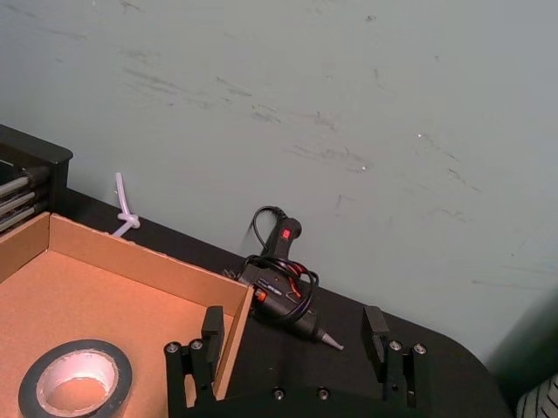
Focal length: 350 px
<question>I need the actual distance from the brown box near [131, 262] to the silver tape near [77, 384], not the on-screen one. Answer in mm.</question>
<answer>roughly 112 millimetres</answer>
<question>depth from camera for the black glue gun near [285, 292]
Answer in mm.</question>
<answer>roughly 331 millimetres</answer>
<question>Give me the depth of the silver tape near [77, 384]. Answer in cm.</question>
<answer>roughly 23.0 centimetres</answer>
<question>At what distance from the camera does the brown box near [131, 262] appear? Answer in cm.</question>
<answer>roughly 31.7 centimetres</answer>
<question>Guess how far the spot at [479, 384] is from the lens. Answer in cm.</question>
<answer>roughly 36.0 centimetres</answer>
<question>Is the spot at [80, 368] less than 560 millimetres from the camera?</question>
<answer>yes</answer>
